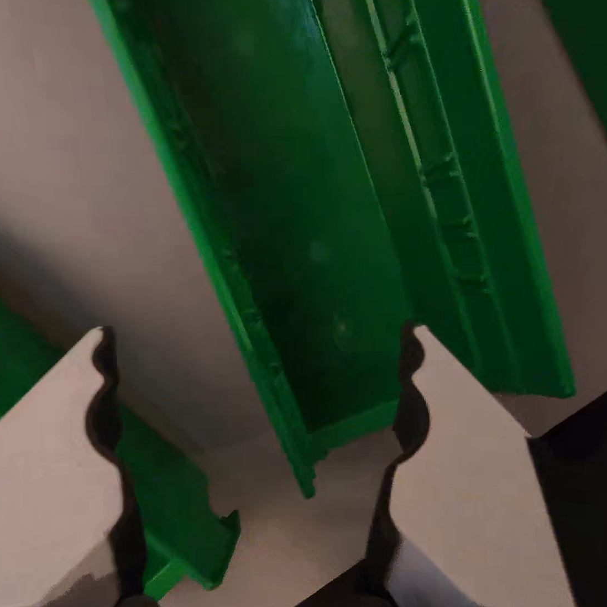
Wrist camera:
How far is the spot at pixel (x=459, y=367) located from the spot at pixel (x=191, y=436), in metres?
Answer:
Around 0.186 metres.
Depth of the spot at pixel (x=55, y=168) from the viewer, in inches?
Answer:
Approximately 9.0 inches.
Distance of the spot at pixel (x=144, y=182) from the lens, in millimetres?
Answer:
236 millimetres from the camera.
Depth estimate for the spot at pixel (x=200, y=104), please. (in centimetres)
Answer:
Approximately 23.1 centimetres.
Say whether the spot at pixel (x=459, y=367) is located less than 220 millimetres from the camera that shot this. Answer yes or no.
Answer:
yes
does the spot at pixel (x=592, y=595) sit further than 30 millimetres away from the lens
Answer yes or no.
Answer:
yes
